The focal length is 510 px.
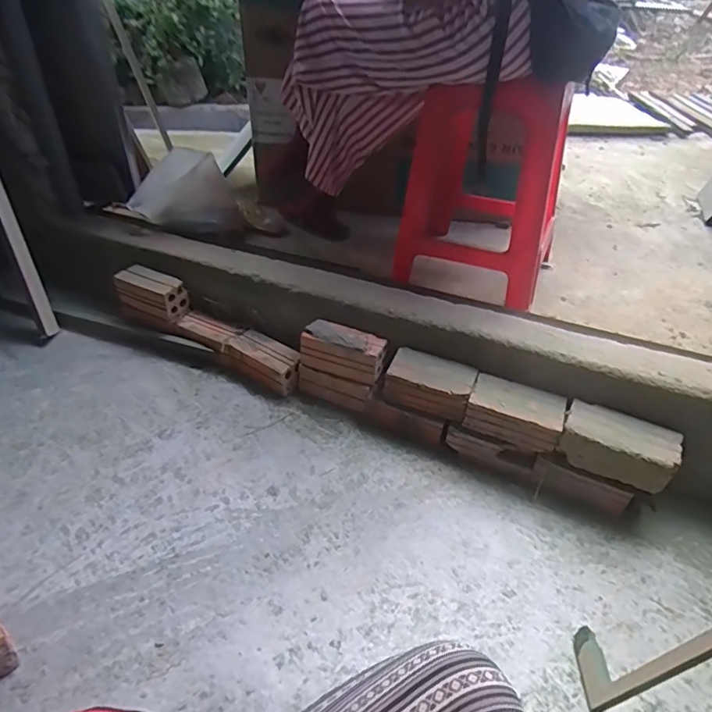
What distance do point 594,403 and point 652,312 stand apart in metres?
0.357

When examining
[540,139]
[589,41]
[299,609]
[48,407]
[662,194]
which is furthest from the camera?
[662,194]

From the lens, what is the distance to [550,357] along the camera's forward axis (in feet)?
3.133

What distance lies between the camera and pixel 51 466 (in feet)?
3.254

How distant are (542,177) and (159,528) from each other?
98.0 cm

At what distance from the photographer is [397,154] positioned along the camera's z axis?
4.355 ft

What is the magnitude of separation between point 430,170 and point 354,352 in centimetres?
46.8

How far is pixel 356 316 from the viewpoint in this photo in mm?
1074

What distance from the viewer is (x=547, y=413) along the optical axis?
946mm

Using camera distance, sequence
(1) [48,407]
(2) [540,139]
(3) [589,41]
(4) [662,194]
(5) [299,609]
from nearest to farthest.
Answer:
(5) [299,609]
(3) [589,41]
(2) [540,139]
(1) [48,407]
(4) [662,194]

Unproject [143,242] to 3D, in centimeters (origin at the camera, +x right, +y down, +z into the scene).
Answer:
(-53.3, -28.5, 127.2)

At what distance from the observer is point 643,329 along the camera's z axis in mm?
1110

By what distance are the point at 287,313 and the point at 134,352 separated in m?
0.408

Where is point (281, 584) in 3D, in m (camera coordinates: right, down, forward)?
(-0.120, 0.367, 0.816)

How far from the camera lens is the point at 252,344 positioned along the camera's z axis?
117.6 centimetres

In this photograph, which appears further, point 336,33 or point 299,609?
point 336,33

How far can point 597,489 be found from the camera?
0.929 meters

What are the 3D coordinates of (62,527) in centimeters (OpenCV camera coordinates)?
(-50.7, 29.6, 87.6)

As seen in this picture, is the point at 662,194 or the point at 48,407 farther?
the point at 662,194

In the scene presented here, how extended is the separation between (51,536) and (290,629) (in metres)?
0.446

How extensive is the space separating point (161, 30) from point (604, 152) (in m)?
2.052

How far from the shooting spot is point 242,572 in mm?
825

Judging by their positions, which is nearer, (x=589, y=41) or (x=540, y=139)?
(x=589, y=41)
